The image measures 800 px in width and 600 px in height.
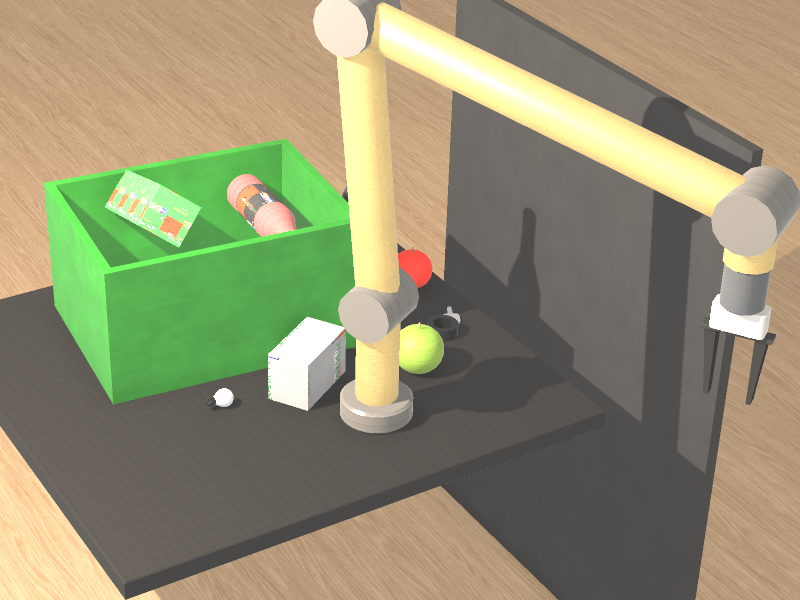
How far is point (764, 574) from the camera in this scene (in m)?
3.31

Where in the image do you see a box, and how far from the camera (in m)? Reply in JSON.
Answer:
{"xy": [153, 207], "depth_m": 2.506}

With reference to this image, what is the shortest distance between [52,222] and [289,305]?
15.43 inches

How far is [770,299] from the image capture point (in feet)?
13.76

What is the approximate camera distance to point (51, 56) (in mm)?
5322

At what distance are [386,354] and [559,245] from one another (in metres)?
0.59

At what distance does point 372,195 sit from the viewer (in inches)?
91.24

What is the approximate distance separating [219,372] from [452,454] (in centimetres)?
38.7

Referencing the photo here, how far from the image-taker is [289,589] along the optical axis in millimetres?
3240

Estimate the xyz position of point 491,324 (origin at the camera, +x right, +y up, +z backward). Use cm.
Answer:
(14.5, -3.9, -274.8)

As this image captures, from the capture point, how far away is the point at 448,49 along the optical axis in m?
2.16

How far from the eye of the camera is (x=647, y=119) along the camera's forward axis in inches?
103.68

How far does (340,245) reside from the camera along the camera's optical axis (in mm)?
2574

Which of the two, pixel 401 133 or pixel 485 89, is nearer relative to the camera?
pixel 485 89

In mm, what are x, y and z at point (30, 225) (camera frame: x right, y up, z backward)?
(-938, 189, -4407)

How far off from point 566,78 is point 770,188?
0.79 m

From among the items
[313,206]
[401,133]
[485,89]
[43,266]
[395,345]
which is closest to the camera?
[485,89]

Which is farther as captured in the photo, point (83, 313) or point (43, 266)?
point (43, 266)
